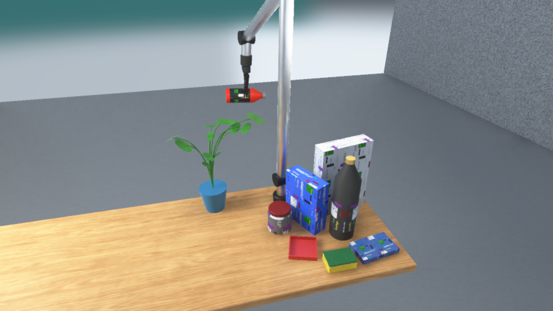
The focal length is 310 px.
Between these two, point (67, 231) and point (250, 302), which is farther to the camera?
point (67, 231)

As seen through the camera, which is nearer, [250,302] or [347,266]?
[250,302]

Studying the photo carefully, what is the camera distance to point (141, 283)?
937 mm

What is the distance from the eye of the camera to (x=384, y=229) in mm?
1135

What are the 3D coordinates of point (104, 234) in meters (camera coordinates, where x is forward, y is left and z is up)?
(1.119, 0.624, -0.288)

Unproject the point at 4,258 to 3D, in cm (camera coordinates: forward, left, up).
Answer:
(102.7, 90.6, -34.2)

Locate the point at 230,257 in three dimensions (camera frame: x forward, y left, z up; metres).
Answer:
(1.025, 0.153, -0.338)

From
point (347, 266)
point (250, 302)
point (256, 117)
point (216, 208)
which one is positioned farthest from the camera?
point (216, 208)

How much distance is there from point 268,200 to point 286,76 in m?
0.535

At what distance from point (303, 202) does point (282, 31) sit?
56.8cm

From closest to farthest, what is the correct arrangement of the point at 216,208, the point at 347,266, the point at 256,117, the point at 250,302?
1. the point at 250,302
2. the point at 347,266
3. the point at 256,117
4. the point at 216,208

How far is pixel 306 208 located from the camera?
1091mm

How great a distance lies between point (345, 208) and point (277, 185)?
304 mm

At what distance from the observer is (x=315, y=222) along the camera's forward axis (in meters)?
1.077

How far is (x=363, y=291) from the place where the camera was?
177.7 cm

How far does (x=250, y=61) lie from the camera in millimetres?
1327

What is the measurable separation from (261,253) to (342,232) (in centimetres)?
28.7

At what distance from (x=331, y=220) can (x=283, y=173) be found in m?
0.259

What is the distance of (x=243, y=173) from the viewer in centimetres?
287.1

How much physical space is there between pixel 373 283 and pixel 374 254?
0.963m

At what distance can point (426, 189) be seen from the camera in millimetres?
2634

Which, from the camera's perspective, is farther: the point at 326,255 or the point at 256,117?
the point at 256,117

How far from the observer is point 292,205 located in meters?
1.156
